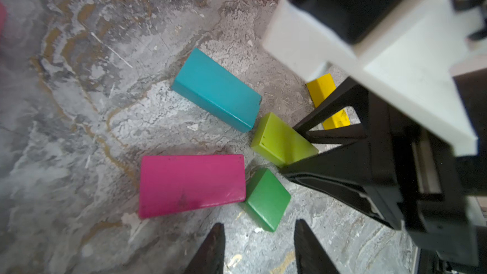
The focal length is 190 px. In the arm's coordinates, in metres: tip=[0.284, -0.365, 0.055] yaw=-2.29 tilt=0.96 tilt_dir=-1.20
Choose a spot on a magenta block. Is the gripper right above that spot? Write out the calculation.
Magenta block: pixel (184, 182)
Where the gripper would land: (228, 219)
Error right in the picture ≈ -0.034 m
Error up in the picture ≈ 0.021 m
Picture right, in the arm's axes = (cos(yaw), sin(yaw)) = (cos(-2.29), sin(-2.29)) = (-0.659, -0.752)
Picture up, in the arm's axes = (-sin(yaw), cos(yaw)) = (0.752, -0.659)
Move = error right × picture right + error up × picture up = -0.034 × (-0.659, -0.752) + 0.021 × (0.752, -0.659) = (0.038, 0.012) m
Goal = tip + move = (0.284, -0.365) + (0.038, 0.012) = (0.322, -0.353) m
Length of the move = √(0.038² + 0.012²) = 0.040 m
Lined up (within 0.02 m)? 0.040 ≥ 0.02, so no
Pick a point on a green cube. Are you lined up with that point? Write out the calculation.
Green cube: pixel (265, 204)
Where the gripper would land: (228, 219)
Error right in the picture ≈ 0.022 m
Error up in the picture ≈ 0.008 m
Picture right, in the arm's axes = (cos(yaw), sin(yaw)) = (cos(-2.29), sin(-2.29)) = (-0.659, -0.752)
Picture up, in the arm's axes = (-sin(yaw), cos(yaw)) = (0.752, -0.659)
Move = error right × picture right + error up × picture up = 0.022 × (-0.659, -0.752) + 0.008 × (0.752, -0.659) = (-0.008, -0.022) m
Goal = tip + move = (0.284, -0.365) + (-0.008, -0.022) = (0.276, -0.387) m
Length of the move = √((-0.008)² + (-0.022)²) = 0.023 m
Lined up (within 0.02 m)? 0.023 ≥ 0.02, so no
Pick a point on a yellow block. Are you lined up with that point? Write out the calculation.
Yellow block: pixel (321, 91)
Where the gripper would land: (228, 219)
Error right in the picture ≈ 0.090 m
Error up in the picture ≈ 0.108 m
Picture right, in the arm's axes = (cos(yaw), sin(yaw)) = (cos(-2.29), sin(-2.29)) = (-0.659, -0.752)
Picture up, in the arm's axes = (-sin(yaw), cos(yaw)) = (0.752, -0.659)
Move = error right × picture right + error up × picture up = 0.090 × (-0.659, -0.752) + 0.108 × (0.752, -0.659) = (0.022, -0.139) m
Goal = tip + move = (0.284, -0.365) + (0.022, -0.139) = (0.306, -0.504) m
Length of the move = √(0.022² + (-0.139)²) = 0.141 m
Lined up (within 0.02 m)? 0.141 ≥ 0.02, so no
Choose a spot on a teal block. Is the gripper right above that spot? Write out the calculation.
Teal block: pixel (204, 82)
Where the gripper would land: (228, 219)
Error right in the picture ≈ -0.029 m
Error up in the picture ≈ 0.080 m
Picture right, in the arm's axes = (cos(yaw), sin(yaw)) = (cos(-2.29), sin(-2.29)) = (-0.659, -0.752)
Picture up, in the arm's axes = (-sin(yaw), cos(yaw)) = (0.752, -0.659)
Move = error right × picture right + error up × picture up = -0.029 × (-0.659, -0.752) + 0.080 × (0.752, -0.659) = (0.079, -0.031) m
Goal = tip + move = (0.284, -0.365) + (0.079, -0.031) = (0.363, -0.396) m
Length of the move = √(0.079² + (-0.031)²) = 0.085 m
Lined up (within 0.02 m)? 0.085 ≥ 0.02, so no
